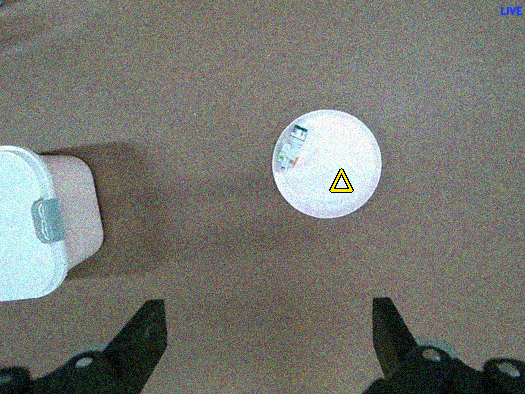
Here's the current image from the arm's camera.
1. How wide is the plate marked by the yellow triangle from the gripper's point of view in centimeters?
18.5
